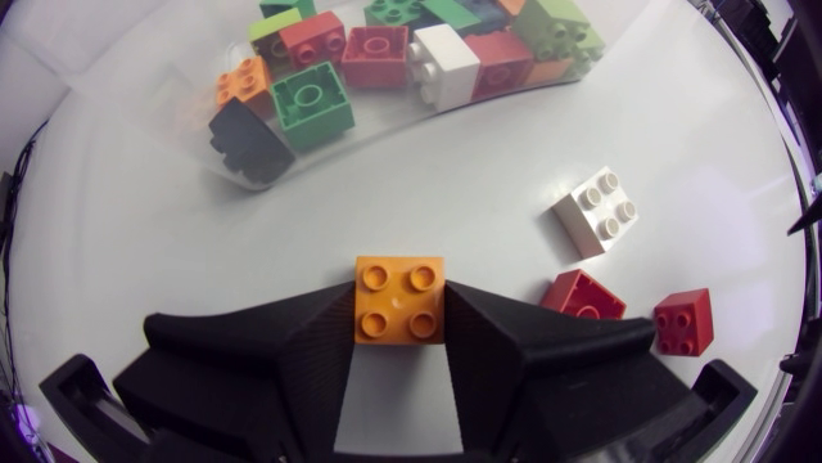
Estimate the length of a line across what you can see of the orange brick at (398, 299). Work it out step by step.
Real span ≈ 3.1 cm
Endpoints: (398, 256), (398, 344)
Apparent span = 344 - 256 = 88 px
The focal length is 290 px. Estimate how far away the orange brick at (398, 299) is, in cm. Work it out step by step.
Depth = focal length * real span / apparent span = 290 * 3.1 / 88 = 10.2 cm
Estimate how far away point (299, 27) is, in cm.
6.3
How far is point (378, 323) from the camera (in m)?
0.096
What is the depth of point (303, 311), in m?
0.061
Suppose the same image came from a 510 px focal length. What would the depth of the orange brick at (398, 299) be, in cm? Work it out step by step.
Depth = focal length * real span / apparent span = 510 * 3.1 / 88 = 18.0 cm
